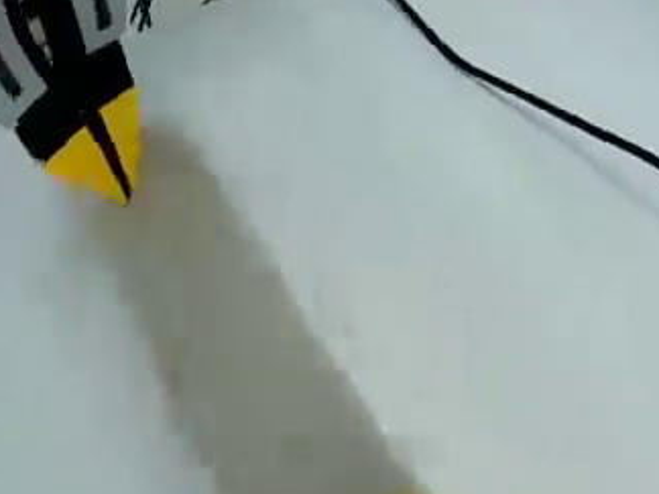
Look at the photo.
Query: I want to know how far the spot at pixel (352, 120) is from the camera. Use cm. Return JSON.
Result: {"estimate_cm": 26}
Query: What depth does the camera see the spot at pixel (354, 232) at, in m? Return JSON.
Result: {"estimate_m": 0.20}
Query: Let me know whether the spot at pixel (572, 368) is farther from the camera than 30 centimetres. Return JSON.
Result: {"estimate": false}
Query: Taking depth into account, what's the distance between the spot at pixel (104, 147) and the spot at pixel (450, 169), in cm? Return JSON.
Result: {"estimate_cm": 17}
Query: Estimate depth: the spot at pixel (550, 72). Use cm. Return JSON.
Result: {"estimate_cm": 30}
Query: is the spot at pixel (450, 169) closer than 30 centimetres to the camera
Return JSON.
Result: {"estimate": true}
